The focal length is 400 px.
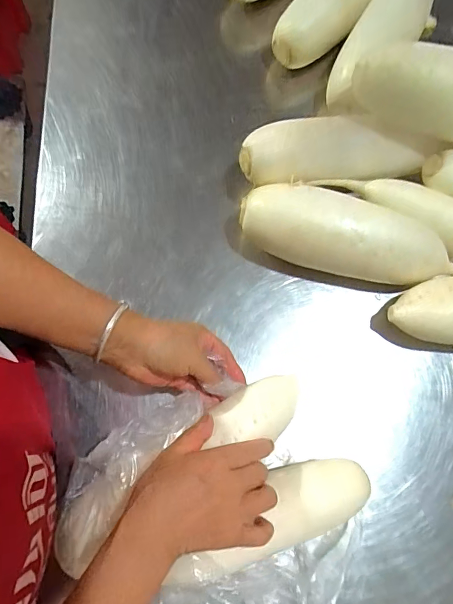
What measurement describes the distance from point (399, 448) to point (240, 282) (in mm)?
265

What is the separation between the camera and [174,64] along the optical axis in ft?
2.064

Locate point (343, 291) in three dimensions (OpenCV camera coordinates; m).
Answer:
(0.141, -0.009, 0.478)

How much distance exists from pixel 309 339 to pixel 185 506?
248mm

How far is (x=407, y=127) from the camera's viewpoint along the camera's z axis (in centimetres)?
45.8

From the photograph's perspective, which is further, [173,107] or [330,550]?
[173,107]

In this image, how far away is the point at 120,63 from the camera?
1.976 ft

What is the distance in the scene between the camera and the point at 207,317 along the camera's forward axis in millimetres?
469

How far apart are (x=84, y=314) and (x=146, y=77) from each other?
430 mm

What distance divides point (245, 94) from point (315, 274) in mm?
298

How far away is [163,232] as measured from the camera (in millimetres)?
500

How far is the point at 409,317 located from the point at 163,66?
1.611ft

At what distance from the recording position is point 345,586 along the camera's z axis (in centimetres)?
38.2

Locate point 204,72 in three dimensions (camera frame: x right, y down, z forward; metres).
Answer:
(-0.030, -0.323, 0.610)

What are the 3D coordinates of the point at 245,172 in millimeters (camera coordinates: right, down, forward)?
(22, -139, 459)

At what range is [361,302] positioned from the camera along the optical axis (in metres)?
0.476

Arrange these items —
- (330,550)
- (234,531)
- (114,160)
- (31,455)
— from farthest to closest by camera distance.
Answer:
(114,160) > (330,550) > (234,531) > (31,455)

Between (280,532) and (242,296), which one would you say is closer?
(280,532)

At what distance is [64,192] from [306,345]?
1.190 feet

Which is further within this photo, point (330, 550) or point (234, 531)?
point (330, 550)

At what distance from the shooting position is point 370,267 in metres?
0.430

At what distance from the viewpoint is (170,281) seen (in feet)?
1.582

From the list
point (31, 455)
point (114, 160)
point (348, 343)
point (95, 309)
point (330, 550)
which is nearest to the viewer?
point (31, 455)
